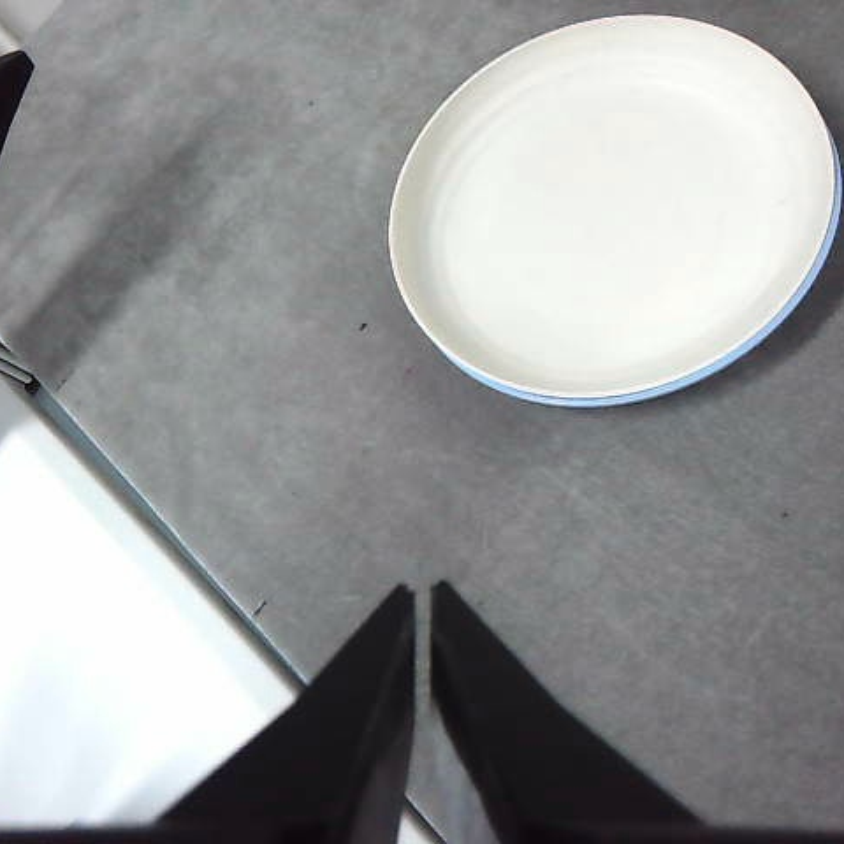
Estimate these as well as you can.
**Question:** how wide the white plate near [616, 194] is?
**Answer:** 20.0 cm

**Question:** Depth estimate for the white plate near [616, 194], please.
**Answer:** 39.3 cm

